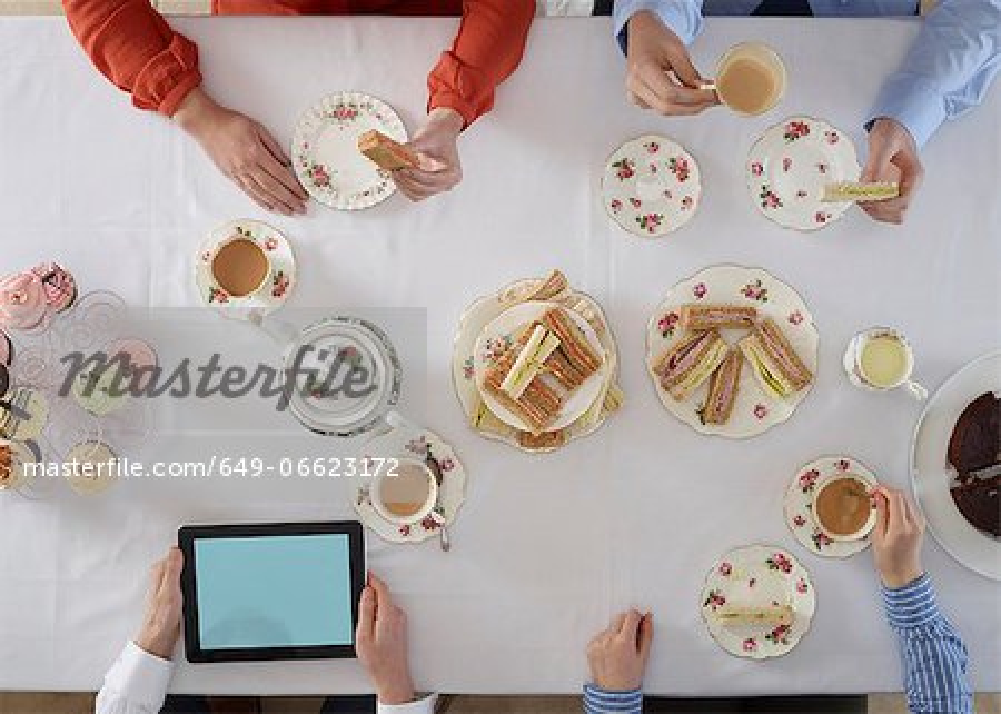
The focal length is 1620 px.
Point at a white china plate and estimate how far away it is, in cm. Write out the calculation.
Location: (764, 303)
Endpoints: (735, 265), (737, 437)
Size in the image = √((737 - 735)² + (437 - 265)²) = 172 px
Real size ≈ 23.3 cm
Distance = focal length × real size / size in the image = 1620 × 23.3 / 172 = 219.5 cm
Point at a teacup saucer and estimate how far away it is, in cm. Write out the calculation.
Location: (410, 450)
Endpoints: (401, 541), (419, 428)
Size in the image = √((419 - 401)² + (541 - 428)²) = 114 px
Real size ≈ 15.5 cm
Distance = focal length × real size / size in the image = 1620 × 15.5 / 114 = 220.3 cm
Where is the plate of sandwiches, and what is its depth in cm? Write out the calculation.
Location: (537, 365)
Endpoints: (517, 283), (557, 448)
Size in the image = √((557 - 517)² + (448 - 283)²) = 170 px
Real size ≈ 22.4 cm
Distance = focal length × real size / size in the image = 1620 × 22.4 / 170 = 213.5 cm
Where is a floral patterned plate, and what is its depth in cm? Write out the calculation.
Location: (490, 314)
Endpoints: (457, 336), (617, 385)
Size in the image = √((617 - 457)² + (385 - 336)²) = 167 px
Real size ≈ 22.6 cm
Distance = focal length × real size / size in the image = 1620 × 22.6 / 167 = 219.2 cm
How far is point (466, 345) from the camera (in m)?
2.19
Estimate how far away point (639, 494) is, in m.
2.18
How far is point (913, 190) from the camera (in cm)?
219.2
